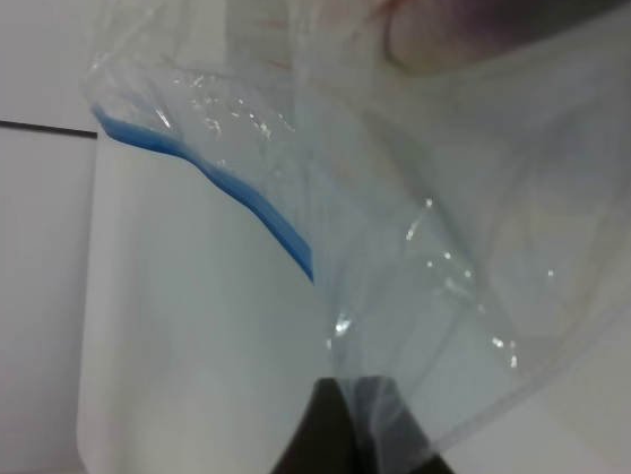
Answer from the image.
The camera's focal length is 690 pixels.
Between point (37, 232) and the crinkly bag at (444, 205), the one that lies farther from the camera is point (37, 232).
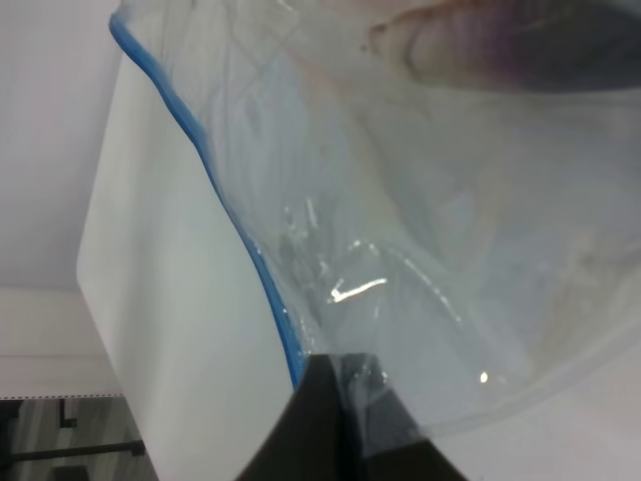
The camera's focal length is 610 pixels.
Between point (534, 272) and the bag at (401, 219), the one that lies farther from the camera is the bag at (401, 219).
